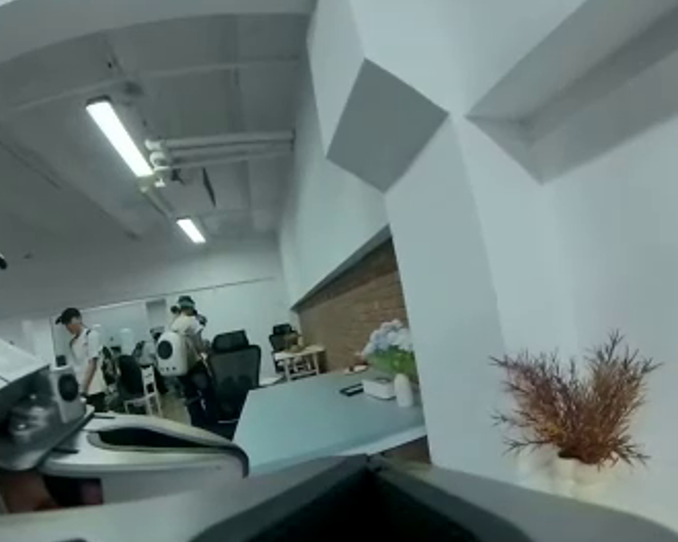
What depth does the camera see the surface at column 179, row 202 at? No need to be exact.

That's 365cm.

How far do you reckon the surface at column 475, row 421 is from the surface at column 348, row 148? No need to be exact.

They're about 77cm apart.

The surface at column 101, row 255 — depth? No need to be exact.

It's about 439cm away.

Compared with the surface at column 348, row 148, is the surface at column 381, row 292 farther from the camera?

yep

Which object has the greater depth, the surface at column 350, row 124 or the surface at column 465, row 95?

I'd go with the surface at column 350, row 124.

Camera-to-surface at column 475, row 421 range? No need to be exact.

Close to 59cm.

